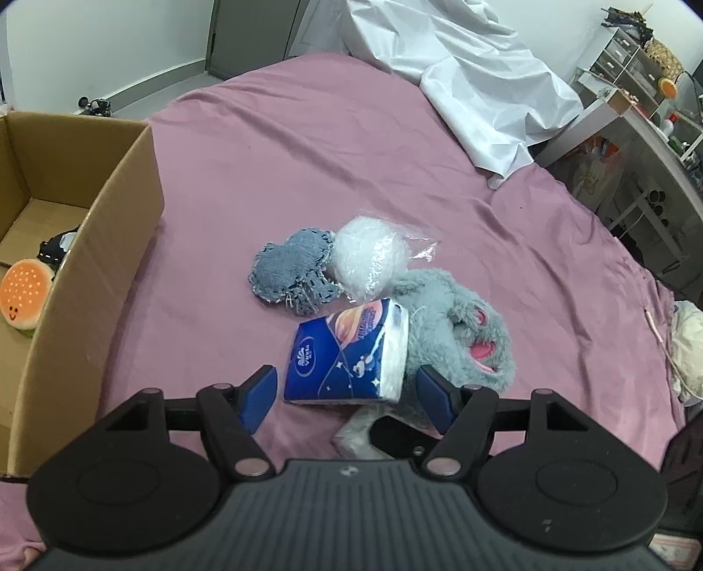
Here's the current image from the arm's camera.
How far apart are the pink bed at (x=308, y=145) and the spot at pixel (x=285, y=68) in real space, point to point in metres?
approximately 0.230 meters
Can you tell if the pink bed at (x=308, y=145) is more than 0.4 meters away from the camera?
no
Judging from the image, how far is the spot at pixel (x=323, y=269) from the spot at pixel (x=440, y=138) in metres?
approximately 0.316 meters
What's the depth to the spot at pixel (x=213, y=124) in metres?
approximately 0.292 meters
